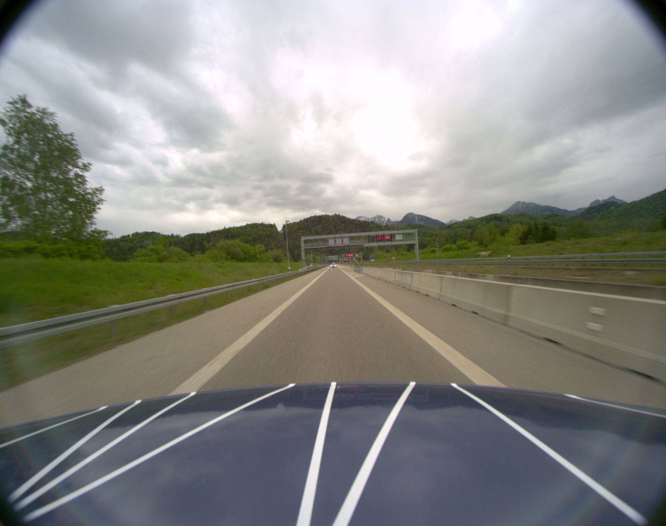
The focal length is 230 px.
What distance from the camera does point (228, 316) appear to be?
7.92 m

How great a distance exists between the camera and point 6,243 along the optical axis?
13920mm

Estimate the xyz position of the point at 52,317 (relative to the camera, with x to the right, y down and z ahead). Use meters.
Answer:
(-9.15, 1.69, 7.58)

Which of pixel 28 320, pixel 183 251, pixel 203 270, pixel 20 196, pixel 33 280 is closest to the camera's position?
pixel 28 320

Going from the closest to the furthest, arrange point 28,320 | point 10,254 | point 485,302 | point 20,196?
1. point 485,302
2. point 28,320
3. point 10,254
4. point 20,196

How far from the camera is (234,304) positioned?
10313 millimetres

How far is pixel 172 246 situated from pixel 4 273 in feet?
59.8

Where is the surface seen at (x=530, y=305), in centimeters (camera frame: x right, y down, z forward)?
(380, 78, 453)

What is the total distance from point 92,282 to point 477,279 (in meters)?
17.3

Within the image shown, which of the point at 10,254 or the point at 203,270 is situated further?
the point at 203,270

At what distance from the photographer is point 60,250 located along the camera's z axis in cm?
1415

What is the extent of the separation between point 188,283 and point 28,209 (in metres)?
10.1

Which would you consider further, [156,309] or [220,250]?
[220,250]

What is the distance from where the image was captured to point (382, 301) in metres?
9.66

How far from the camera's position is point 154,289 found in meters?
12.7

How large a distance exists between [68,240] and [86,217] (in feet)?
6.84

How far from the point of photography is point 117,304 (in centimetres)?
962

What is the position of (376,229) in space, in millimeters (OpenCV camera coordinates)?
(11032, -9317, 61282)

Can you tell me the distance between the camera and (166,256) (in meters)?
24.6

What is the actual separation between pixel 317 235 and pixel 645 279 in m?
57.9

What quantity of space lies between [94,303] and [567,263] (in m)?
30.7

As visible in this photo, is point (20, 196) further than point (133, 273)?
Yes

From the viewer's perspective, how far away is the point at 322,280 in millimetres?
22371
